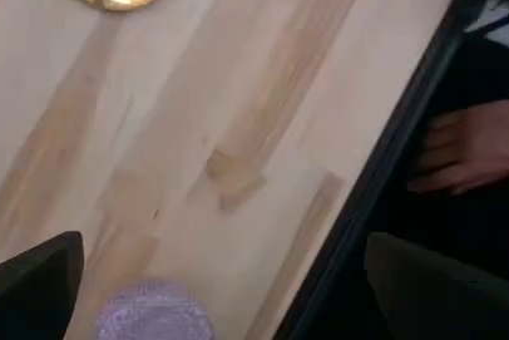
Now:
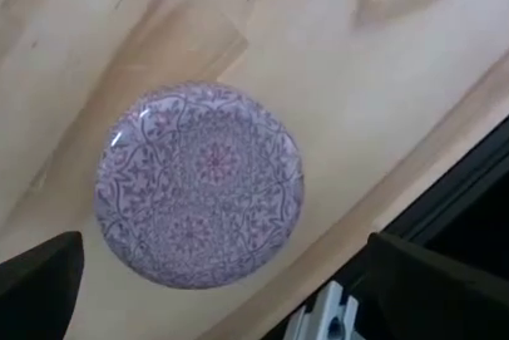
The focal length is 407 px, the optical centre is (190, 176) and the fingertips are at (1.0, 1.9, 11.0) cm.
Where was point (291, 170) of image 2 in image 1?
[203, 324]
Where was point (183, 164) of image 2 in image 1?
out of view
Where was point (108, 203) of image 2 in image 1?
out of view
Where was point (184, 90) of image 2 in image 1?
[131, 301]
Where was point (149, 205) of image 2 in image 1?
out of view
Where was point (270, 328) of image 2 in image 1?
out of view
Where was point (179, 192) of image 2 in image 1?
out of view
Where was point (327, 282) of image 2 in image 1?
out of view
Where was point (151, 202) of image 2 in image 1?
out of view
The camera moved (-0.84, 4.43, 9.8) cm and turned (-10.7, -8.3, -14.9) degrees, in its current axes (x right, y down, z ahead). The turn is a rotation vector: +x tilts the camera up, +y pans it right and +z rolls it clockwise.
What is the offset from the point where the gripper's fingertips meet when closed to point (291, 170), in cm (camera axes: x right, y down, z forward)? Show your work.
Match in image 1: (203, 324)
Lens distortion: small
Without the rotation = (203, 324) rotated by (10.7, 8.3, 14.9) degrees = (232, 250)
Disparity in y = 250 - 170 = 80 px
Pixels from centre = 250 - 176 = 74 px
Depth = (focal length * move down - pixels from centre * move ahead) / disparity = (407 * 4.43 - 74 * 9.8) / 80 = (1803.01 - 725.2) / 80 = 1077.81 / 80 = 13.5 cm
Right of the camera = (x - centre x) * depth / focal length = (291 - 190) * 13.5 / 407 = 3.4 cm
Down from the camera = (y - centre y) * depth / focal length = (170 - 176) * 13.5 / 407 = -0.2 cm
Offset = (right, down, depth) - fingertips = (3.4, -0.2, 13.5) - (1.0, 1.9, 11.0) = (2.4, -2.1, 2.5) cm
Between the fingers? no
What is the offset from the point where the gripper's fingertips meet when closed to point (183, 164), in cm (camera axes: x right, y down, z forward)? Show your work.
Match in image 1: out of view, so can't triangulate
Depth by eye ~ 13.0 cm
Right of the camera = (x - centre x) * depth / focal length = (183 - 190) * 13.0 / 407 = -0.2 cm
Down from the camera = (y - centre y) * depth / focal length = (164 - 176) * 13.0 / 407 = -0.4 cm
Offset = (right, down, depth) - fingertips = (-0.2, -0.4, 13.0) - (1.0, 1.9, 11.0) = (-1.2, -2.3, 2.0) cm
Between the fingers? no
